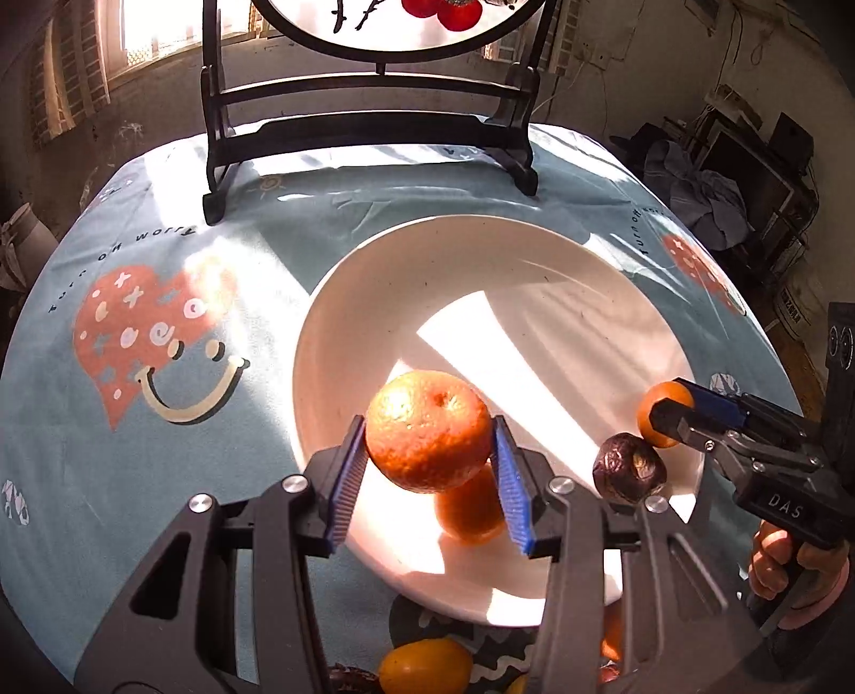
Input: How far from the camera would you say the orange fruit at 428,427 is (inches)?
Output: 3.9 in.
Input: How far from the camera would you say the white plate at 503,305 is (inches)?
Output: 8.7 in.
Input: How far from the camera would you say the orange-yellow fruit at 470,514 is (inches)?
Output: 4.7 in.
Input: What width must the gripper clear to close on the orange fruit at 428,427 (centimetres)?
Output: 4.2 cm.
